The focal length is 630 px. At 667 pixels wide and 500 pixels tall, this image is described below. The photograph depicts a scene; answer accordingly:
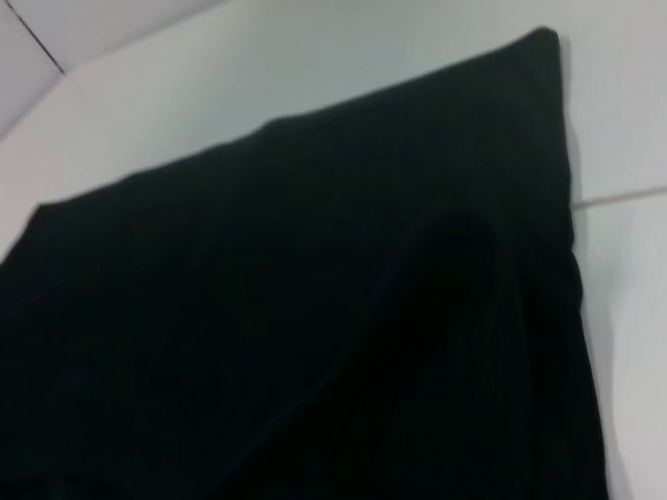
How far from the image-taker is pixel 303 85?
1.949 ft

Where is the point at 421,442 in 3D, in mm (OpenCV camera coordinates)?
(34, 79, 262)

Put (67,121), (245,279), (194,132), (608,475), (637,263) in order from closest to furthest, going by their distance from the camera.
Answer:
(608,475), (637,263), (245,279), (194,132), (67,121)

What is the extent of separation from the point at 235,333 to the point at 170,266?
0.376 feet

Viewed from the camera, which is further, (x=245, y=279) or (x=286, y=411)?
(x=245, y=279)

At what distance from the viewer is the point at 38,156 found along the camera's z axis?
800mm

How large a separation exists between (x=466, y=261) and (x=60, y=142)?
2.153 feet

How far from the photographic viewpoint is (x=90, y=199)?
616 mm

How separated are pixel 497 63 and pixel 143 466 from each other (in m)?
0.35

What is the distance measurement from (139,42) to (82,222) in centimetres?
51.3

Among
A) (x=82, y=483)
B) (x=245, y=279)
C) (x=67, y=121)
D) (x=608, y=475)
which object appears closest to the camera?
(x=608, y=475)

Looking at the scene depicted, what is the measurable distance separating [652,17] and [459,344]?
0.924 feet

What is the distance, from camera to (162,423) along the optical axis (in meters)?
0.34

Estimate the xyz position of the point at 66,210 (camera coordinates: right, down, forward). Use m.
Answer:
(-0.267, -0.041, 0.622)

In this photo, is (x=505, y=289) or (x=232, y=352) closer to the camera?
(x=505, y=289)

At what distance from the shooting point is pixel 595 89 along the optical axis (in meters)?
0.39

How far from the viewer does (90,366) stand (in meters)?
0.41

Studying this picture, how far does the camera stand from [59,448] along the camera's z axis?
36.7 cm

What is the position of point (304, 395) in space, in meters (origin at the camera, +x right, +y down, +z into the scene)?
(-0.017, 0.070, 0.311)

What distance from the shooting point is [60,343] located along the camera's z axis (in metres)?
0.45

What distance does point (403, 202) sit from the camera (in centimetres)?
38.9

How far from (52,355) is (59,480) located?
0.12 meters

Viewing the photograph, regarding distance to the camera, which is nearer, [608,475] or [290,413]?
[608,475]
